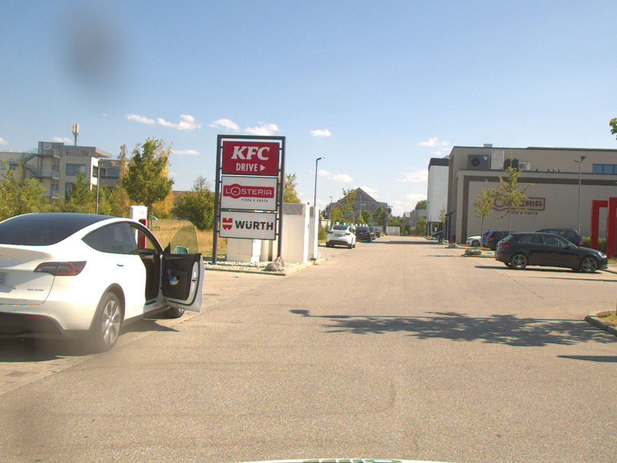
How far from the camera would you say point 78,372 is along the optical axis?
659cm

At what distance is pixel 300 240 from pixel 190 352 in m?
16.8

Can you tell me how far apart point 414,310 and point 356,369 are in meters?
4.99

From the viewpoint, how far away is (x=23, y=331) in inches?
271

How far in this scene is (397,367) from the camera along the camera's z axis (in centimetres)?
695

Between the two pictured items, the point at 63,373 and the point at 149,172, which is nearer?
the point at 63,373

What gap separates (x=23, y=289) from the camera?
6959mm

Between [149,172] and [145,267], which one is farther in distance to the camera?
[149,172]

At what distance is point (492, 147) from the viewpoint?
2483 inches

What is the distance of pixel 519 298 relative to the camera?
1410 centimetres

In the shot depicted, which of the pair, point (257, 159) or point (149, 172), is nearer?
point (257, 159)

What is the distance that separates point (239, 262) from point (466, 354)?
15.6m

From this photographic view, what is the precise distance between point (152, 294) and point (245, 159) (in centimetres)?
1213

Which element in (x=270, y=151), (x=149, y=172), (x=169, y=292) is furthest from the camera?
(x=149, y=172)

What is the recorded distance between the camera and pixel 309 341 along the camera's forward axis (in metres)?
8.59

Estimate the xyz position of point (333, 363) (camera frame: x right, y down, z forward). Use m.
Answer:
(0.28, 1.44, 7.13)

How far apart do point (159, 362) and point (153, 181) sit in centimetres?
3148

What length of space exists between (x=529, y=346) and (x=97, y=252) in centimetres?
572

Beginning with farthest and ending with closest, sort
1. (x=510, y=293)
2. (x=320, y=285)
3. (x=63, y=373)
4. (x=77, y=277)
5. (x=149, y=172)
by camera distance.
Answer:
1. (x=149, y=172)
2. (x=320, y=285)
3. (x=510, y=293)
4. (x=77, y=277)
5. (x=63, y=373)

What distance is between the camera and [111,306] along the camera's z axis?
771 centimetres

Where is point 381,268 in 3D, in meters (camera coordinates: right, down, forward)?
(2.73, 1.31, 23.19)

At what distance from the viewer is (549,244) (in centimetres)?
2392

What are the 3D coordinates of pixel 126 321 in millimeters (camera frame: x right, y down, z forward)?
(-2394, 1123, 8247)
